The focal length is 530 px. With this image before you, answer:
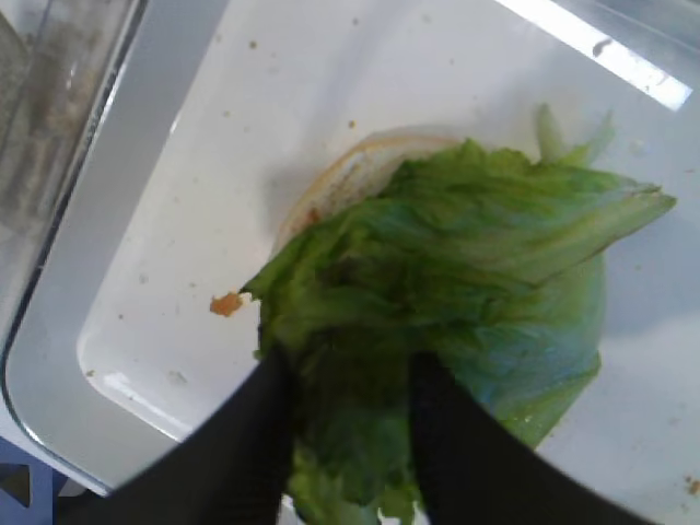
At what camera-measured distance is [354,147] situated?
155mm

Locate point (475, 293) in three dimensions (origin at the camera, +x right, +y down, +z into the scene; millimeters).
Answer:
(29, 11, 127)

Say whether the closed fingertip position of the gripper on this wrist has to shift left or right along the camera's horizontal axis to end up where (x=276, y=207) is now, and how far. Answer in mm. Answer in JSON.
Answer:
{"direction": "left", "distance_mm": 24}

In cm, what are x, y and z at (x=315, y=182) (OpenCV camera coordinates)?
(-1.1, -1.9, 16.0)

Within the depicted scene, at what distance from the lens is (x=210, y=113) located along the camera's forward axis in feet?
0.54

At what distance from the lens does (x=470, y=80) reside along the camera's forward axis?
14.7 cm

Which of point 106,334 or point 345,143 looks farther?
point 106,334

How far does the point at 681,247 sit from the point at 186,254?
5.91 inches

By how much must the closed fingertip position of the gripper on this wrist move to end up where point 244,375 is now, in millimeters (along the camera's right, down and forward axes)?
(-38, 13, 69)

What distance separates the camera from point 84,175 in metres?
0.16

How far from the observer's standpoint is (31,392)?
0.18m

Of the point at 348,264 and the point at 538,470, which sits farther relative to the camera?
the point at 348,264

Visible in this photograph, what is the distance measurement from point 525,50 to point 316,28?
2.26 inches

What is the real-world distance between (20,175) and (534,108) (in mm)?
156

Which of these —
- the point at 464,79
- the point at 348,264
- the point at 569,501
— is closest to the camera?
the point at 569,501

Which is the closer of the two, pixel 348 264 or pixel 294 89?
pixel 348 264

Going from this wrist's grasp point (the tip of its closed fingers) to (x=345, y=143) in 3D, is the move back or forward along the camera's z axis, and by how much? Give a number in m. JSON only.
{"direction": "forward", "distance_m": 0.040}

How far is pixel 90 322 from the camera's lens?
193 mm

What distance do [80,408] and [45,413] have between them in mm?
12

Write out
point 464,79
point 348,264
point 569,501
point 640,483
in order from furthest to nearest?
point 640,483, point 464,79, point 348,264, point 569,501

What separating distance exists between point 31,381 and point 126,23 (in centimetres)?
12.3

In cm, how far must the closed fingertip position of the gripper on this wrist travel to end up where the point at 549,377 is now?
5.4

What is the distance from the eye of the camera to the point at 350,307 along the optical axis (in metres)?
0.12

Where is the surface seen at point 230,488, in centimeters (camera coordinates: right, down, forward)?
(-1.6, 3.1, 6.9)

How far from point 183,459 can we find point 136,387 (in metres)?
0.14

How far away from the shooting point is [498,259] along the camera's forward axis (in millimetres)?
129

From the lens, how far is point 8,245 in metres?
0.18
